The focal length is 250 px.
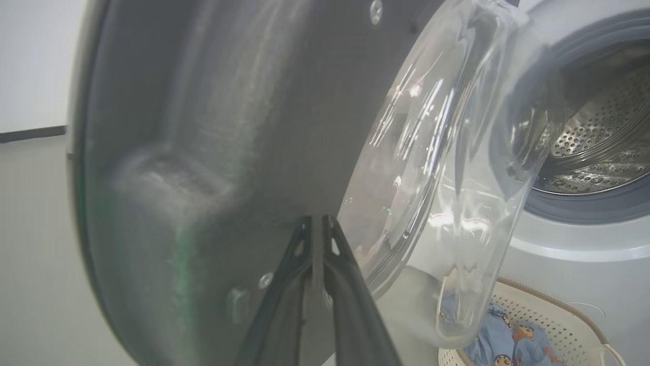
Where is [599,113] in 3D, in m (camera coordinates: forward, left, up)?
(0.349, -0.409, 0.126)

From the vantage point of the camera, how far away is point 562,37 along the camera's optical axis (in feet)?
1.021

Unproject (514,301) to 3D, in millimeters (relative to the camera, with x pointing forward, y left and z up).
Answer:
(526, -409, -222)

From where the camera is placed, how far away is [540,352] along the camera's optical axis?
0.447 metres

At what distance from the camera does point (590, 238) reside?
432 millimetres

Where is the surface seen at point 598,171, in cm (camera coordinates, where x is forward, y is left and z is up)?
(39.0, -45.1, 4.4)

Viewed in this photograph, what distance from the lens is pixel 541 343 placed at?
471 millimetres

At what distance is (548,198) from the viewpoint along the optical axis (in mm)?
441

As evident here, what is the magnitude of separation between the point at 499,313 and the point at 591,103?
441 mm

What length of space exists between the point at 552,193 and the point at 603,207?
0.081m

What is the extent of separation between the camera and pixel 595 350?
0.468 meters

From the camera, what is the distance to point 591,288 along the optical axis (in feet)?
1.519

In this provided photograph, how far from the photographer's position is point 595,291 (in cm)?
46.1

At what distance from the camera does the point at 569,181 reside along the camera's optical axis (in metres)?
0.417
